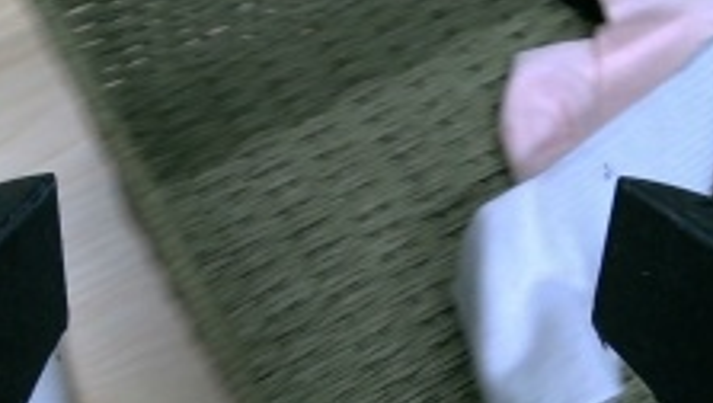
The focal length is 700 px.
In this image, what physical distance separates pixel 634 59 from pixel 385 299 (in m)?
0.15

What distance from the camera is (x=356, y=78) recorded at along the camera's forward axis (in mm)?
308

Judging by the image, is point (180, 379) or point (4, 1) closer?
point (180, 379)

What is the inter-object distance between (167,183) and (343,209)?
7.4 cm

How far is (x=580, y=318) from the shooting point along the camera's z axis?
237mm

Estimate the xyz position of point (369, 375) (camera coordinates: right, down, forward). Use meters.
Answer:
(0.004, 0.067, 0.269)

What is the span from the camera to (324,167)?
0.962 ft

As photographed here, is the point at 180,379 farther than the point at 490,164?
No

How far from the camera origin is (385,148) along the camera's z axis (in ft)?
0.98

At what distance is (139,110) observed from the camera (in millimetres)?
289

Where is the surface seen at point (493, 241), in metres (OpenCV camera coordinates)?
(0.047, 0.014, 0.249)

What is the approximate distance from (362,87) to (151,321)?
0.13 meters

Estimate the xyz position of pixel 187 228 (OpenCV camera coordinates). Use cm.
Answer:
(-6.9, 1.1, 27.7)

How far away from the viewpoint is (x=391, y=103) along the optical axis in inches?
12.07

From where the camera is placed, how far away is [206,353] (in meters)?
0.27

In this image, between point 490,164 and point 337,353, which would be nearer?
point 337,353

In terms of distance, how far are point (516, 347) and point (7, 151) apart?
0.22 metres

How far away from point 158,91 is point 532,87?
159mm

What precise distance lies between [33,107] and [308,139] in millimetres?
121

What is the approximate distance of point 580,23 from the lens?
0.33 meters

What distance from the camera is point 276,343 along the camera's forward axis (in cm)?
26.8
